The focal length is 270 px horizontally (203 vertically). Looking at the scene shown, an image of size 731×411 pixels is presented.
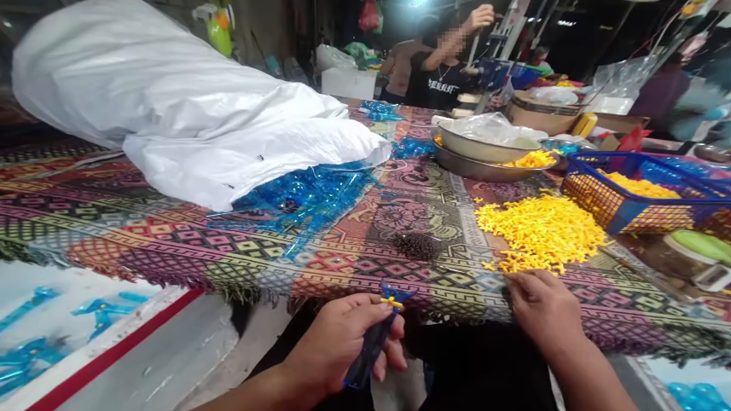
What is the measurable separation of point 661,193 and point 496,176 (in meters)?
0.320

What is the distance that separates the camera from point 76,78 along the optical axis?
1.463 feet

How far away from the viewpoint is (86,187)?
516mm

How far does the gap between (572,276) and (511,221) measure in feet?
0.485

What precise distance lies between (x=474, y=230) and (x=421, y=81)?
4.320ft

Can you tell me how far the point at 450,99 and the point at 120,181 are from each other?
1.543 meters

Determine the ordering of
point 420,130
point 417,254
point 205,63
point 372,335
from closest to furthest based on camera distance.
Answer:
point 372,335
point 417,254
point 205,63
point 420,130

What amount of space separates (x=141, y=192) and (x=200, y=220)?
0.167 meters

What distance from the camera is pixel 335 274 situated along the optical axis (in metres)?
0.381

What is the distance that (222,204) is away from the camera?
0.452m

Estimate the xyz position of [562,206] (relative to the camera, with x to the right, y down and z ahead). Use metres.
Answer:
(0.432, 0.004, 0.564)

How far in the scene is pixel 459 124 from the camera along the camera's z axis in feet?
2.106

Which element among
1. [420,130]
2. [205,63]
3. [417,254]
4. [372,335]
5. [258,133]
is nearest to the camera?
[372,335]

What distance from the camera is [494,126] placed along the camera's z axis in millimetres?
620

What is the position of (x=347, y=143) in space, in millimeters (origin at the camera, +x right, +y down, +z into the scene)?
(-35, -173, 569)

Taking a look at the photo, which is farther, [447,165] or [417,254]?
[447,165]

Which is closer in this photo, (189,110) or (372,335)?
(372,335)

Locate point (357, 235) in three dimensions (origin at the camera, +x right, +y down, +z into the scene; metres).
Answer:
(-0.011, 0.068, 0.462)

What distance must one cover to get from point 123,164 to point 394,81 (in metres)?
2.118

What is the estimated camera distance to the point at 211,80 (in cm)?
50.9

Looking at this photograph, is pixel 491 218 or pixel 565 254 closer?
pixel 565 254

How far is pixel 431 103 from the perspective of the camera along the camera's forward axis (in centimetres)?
151.2

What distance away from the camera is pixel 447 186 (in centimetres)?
65.9
